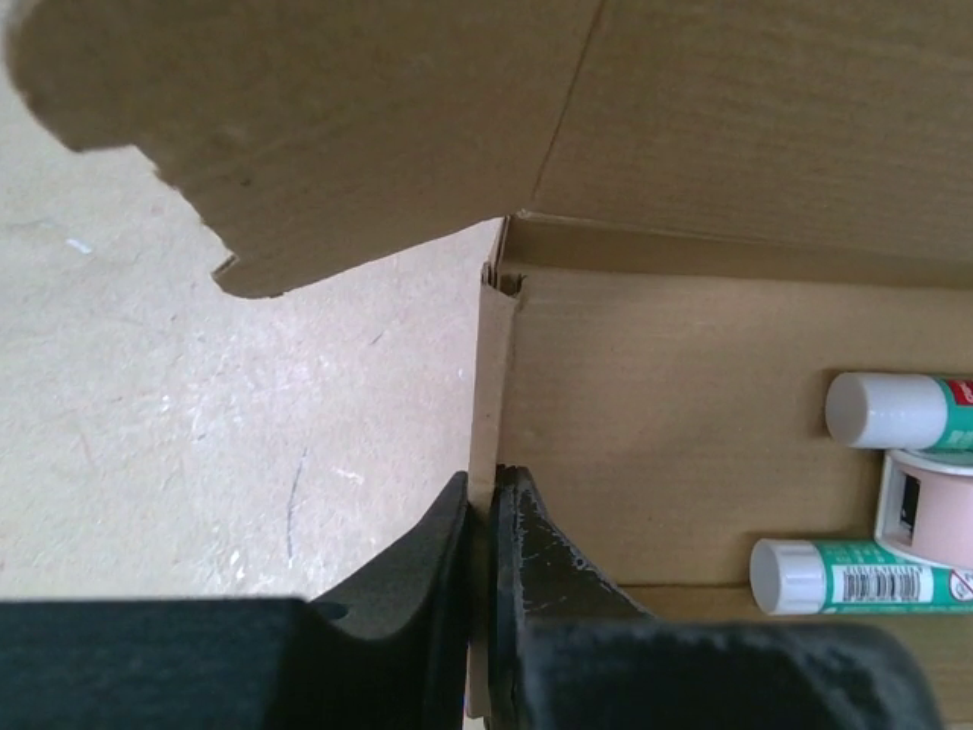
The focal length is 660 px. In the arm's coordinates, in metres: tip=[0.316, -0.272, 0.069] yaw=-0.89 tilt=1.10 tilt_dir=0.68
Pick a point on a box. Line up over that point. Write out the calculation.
Box: pixel (826, 186)
Spot straight below the gripper: (495, 477)
Gap right in the picture: about 0.050 m
Gap up in the picture: about 0.035 m
Picture right, in the arm's axes = (cos(yaw), sin(yaw)) = (cos(-0.89), sin(-0.89)) = (0.629, -0.777)
Picture up, in the arm's axes = (-sin(yaw), cos(yaw)) = (0.777, 0.629)
Move = gap right * picture right + gap up * picture up = 0.050 * (0.629, -0.777) + 0.035 * (0.777, 0.629) = (0.059, -0.017) m
New position = tip + move = (0.316, -0.272) + (0.059, -0.017) = (0.375, -0.289) m
Length of the move = sqrt(0.059^2 + (-0.017)^2) = 0.061 m
Already lined up (within 0.02 m)? 0.061 >= 0.02, so no
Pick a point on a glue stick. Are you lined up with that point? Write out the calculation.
Glue stick: pixel (888, 411)
Spot straight below the gripper: (495, 477)
Gap right in the picture: about 0.096 m
Gap up in the picture: about 0.017 m
Picture right, in the arm's axes = (cos(yaw), sin(yaw)) = (cos(-0.89), sin(-0.89)) = (0.629, -0.777)
Picture up, in the arm's axes = (-sin(yaw), cos(yaw)) = (0.777, 0.629)
Move = gap right * picture right + gap up * picture up = 0.096 * (0.629, -0.777) + 0.017 * (0.777, 0.629) = (0.074, -0.064) m
New position = tip + move = (0.316, -0.272) + (0.074, -0.064) = (0.390, -0.336) m
Length of the move = sqrt(0.074^2 + (-0.064)^2) = 0.098 m
Lined up (within 0.02 m)? 0.098 >= 0.02, so no
